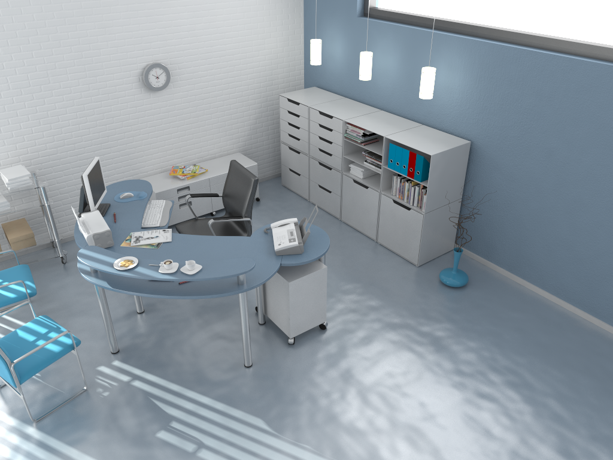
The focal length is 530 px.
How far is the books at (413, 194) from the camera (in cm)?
491.9
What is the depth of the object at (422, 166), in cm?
473.5
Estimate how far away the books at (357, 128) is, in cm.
528.5
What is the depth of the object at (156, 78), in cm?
537.4
